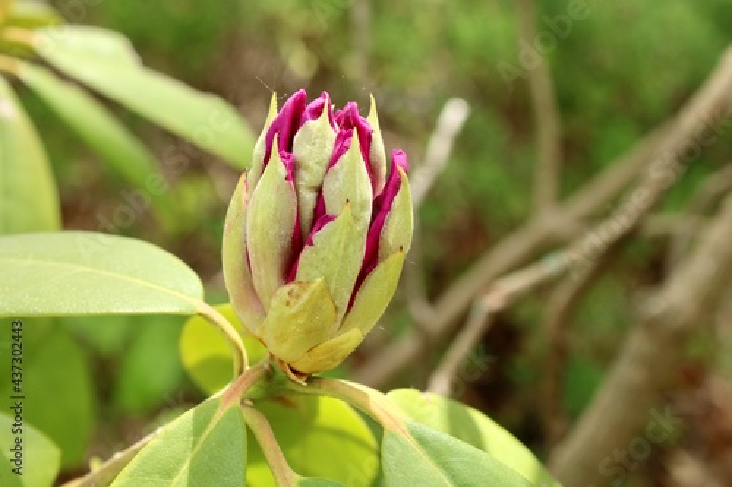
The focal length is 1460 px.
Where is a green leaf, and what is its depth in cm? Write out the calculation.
Location: (145, 89)
Edges: (37, 31), (251, 151)
Apparent size = sqrt((251 - 37)**2 + (151 - 31)**2) = 245 px
True size ~ 4.5 cm
Depth = focal length * true size / apparent size = 1460 * 4.5 / 245 = 26.8 cm
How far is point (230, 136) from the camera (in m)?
0.274
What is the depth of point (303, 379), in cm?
17.5
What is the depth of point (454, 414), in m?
0.188
